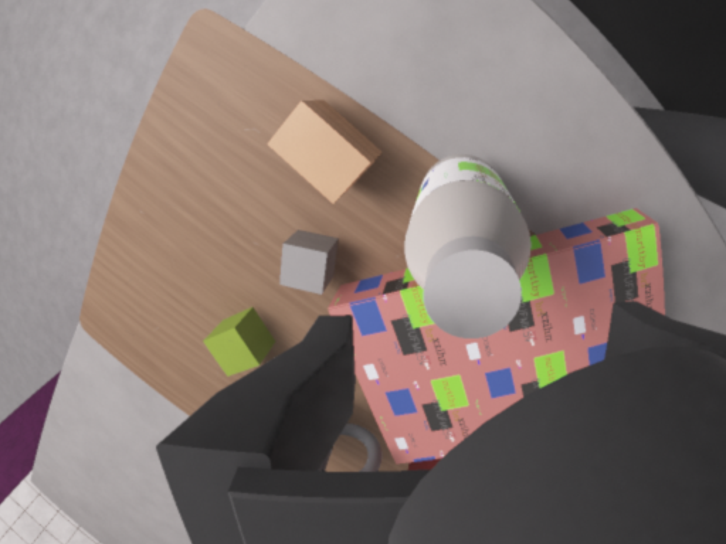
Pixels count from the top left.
Give the depth of the cube at (308,261) relative to the camera.
0.257 metres

Tell me the distance from the viewpoint to the surface at (384,21).
0.221 metres

Looking at this photo, would you say the bottle at (470,264) is nearer to the camera than the block at (324,148)? Reply YES or NO.
YES

Looking at this photo, is the book at (487,376) or the surface at (111,116) farther from where the picture was taken?
The surface at (111,116)

When you look at this photo, can you tell me which of the two, the surface at (68,510) or the surface at (545,383), is positioned farther away from the camera that took it?
The surface at (68,510)

Which is further off, the surface at (143,489) or the surface at (372,143)?
The surface at (143,489)

What's the depth to the surface at (165,155)?
0.279 metres

how far apart the block at (324,148) and the bottle at (470,264)
0.121 metres

